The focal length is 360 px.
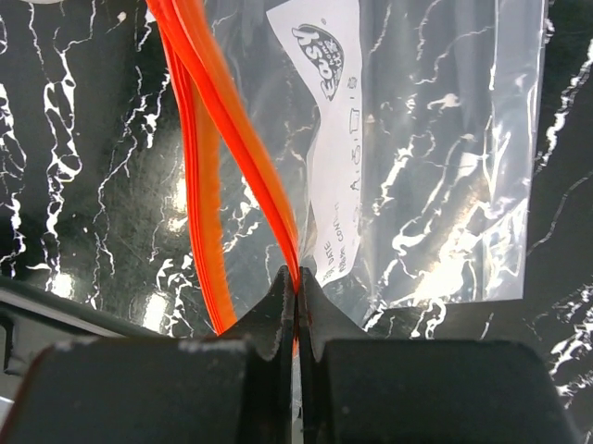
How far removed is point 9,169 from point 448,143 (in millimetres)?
355

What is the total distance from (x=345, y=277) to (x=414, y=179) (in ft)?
0.327

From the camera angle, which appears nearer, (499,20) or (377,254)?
(499,20)

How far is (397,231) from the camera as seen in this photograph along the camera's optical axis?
0.955 feet

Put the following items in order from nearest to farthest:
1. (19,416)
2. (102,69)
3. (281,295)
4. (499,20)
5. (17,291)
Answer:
(19,416)
(281,295)
(499,20)
(102,69)
(17,291)

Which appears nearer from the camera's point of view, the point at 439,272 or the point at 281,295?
the point at 281,295

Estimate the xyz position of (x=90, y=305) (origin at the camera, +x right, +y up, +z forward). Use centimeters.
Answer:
(-20.3, -7.7, 34.8)

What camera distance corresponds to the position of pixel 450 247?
292 mm

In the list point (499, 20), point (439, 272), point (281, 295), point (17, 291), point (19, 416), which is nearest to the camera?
point (19, 416)

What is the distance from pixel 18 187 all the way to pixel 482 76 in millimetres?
376

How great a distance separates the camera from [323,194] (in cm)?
27.5

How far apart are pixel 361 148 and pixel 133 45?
0.180 meters

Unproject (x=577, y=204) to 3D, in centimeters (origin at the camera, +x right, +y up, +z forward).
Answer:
(20.9, 1.6, 27.0)

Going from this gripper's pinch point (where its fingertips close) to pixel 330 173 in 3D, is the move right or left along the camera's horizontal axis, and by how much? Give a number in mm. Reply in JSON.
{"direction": "right", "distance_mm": 24}

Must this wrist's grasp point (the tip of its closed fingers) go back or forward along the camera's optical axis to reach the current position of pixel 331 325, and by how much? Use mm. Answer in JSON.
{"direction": "back", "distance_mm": 63}

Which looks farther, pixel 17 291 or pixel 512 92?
pixel 17 291

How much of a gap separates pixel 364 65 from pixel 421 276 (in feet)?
0.565

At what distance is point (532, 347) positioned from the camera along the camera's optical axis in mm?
319

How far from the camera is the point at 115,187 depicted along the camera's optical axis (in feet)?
0.982

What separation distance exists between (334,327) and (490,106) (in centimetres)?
23.5

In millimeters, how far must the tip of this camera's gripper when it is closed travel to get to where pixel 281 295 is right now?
42

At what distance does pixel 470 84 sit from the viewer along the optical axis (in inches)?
9.74

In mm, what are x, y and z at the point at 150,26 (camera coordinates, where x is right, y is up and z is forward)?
(-105, 140, 252)

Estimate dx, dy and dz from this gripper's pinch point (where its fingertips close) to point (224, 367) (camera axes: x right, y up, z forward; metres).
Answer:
(-0.005, 0.006, -0.116)

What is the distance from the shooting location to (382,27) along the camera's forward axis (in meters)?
0.239

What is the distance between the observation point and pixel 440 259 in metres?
0.297

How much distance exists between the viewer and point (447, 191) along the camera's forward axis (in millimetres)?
276
